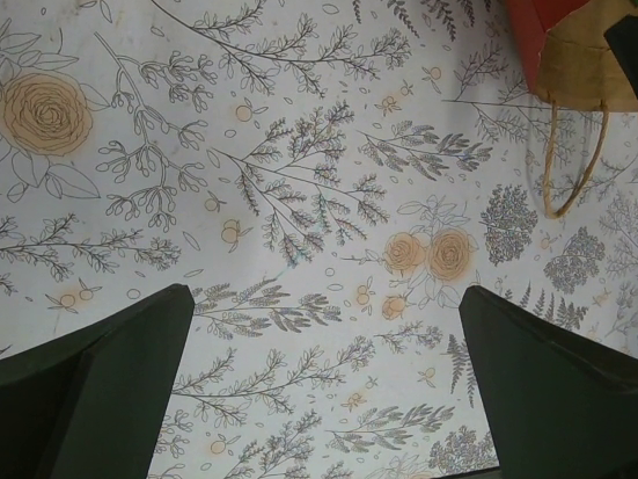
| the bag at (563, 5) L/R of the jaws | Right |
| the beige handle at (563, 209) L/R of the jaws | Right |
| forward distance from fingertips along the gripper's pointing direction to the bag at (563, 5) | 13.3 centimeters |
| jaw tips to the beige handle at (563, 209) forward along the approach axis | 17.4 centimeters |
